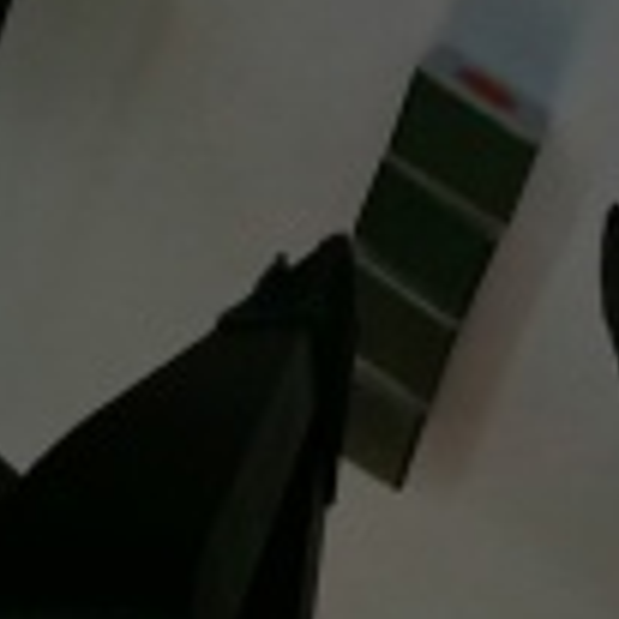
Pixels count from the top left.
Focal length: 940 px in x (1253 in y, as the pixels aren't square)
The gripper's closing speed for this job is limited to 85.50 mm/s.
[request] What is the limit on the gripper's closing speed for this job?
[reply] The gripper's closing speed is limited to 85.50 mm/s.
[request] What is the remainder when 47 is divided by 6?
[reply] The remainder is 5.
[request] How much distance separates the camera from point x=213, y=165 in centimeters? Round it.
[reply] It's about 30 cm away.
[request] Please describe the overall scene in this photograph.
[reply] The scene is dim and blurry, with a dark, tapered gripper finger reaching in from the lower left. Beside its tip is a narrow strip divided into dark green and brownish sections, with a pale end bearing a red mark. Both appear against a plain, pale surface, and another dark shape is partly visible at the right edge.
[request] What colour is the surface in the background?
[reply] The background surface is a pale, greyish off-white.
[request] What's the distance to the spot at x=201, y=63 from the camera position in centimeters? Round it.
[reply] Around 29 cm.
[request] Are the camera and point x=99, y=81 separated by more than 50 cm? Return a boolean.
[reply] false
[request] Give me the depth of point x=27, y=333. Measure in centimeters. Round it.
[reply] Maybe 33 cm.
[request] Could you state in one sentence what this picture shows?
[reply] The picture shows a dark gripper finger next to a strip of dark green and brownish panels against a pale surface.
